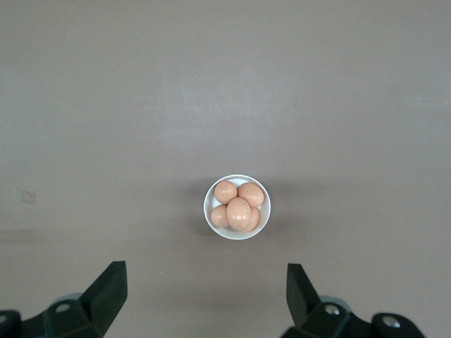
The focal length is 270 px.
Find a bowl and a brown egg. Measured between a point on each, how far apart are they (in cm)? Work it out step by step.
Bowl: pixel (210, 203), depth ≈ 50.8 cm
Brown egg: pixel (249, 190), depth ≈ 49.0 cm
Gap across the image ≈ 7.6 cm
Depth gap = 50.8 - 49.0 = 1.8 cm
Distance = sqrt(gap across the image^2 + depth gap^2) = sqrt(7.6^2 + 1.8^2) = 7.8 cm
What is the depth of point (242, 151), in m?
0.527
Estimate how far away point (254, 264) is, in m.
0.550
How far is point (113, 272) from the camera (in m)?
0.134
